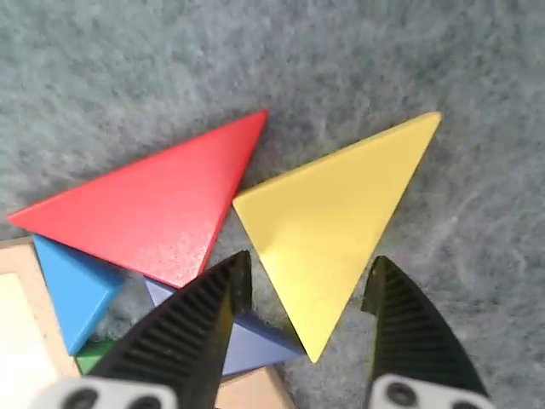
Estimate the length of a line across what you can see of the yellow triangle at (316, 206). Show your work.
Real span ~ 4.2 cm
Endpoints: (266, 180), (379, 239)
Apparent span = sqrt((379 - 266)**2 + (239 - 180)**2) = 127 px
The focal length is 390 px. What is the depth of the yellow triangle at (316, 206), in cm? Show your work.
Depth = focal length * real span / apparent span = 390 * 4.2 / 127 = 12.9 cm
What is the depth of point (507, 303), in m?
0.135
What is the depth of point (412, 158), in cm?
11.9
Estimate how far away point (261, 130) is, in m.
0.126
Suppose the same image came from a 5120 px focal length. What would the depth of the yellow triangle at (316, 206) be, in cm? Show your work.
Depth = focal length * real span / apparent span = 5120 * 4.2 / 127 = 169.3 cm
